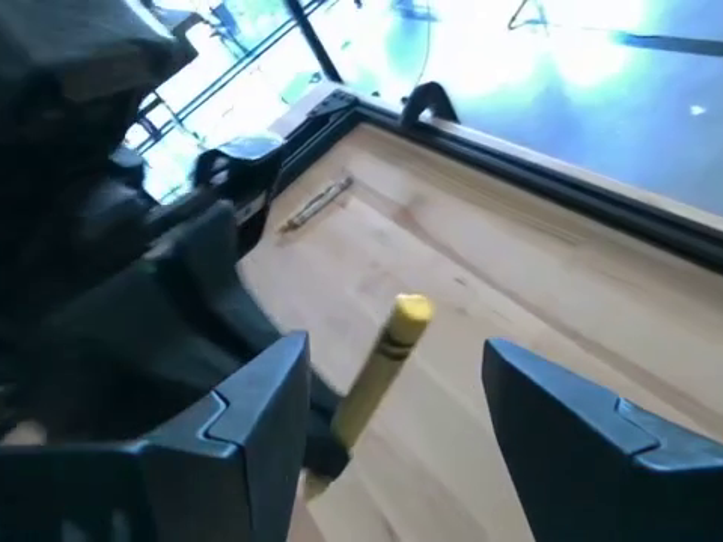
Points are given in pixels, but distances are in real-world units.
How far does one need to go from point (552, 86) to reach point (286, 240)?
170.2 centimetres

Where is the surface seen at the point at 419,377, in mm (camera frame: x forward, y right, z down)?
(385, 46, 83)

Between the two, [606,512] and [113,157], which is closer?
[606,512]

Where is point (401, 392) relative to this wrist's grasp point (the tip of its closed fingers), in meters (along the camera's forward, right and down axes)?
(0.275, 0.021, 0.076)

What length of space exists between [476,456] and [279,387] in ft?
0.941

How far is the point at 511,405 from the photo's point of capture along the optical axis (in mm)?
91

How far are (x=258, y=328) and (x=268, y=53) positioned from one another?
3.638 meters

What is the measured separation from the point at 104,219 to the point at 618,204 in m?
0.374

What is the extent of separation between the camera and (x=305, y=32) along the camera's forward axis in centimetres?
250.4

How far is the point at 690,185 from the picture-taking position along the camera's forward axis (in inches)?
53.37

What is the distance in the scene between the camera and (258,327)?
14.3 cm

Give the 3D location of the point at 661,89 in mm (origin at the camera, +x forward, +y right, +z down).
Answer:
(1621, 1005, -607)

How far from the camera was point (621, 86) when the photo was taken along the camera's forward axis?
1716 millimetres

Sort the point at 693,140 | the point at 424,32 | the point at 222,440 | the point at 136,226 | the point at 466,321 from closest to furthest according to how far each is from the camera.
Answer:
the point at 222,440 < the point at 136,226 < the point at 466,321 < the point at 693,140 < the point at 424,32

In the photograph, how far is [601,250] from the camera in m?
0.378

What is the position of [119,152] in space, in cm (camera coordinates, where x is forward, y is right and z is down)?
(14.9, -7.4, -3.6)

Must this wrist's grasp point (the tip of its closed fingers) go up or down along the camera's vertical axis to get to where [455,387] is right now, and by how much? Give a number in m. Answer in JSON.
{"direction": "down", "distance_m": 0.069}

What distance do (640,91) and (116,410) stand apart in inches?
77.01

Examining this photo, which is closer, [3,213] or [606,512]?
[606,512]

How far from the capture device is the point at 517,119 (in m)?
1.875

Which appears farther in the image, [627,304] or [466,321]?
[466,321]

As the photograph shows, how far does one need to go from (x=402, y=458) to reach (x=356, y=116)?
46.2 cm

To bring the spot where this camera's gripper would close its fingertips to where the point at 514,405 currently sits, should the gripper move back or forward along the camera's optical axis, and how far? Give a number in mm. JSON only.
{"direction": "back", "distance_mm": 19}

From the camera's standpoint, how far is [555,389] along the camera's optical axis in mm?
79

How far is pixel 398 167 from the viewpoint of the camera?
0.563 meters

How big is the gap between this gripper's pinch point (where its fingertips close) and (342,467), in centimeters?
4.9

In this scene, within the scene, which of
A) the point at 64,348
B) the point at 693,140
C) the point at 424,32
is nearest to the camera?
the point at 64,348
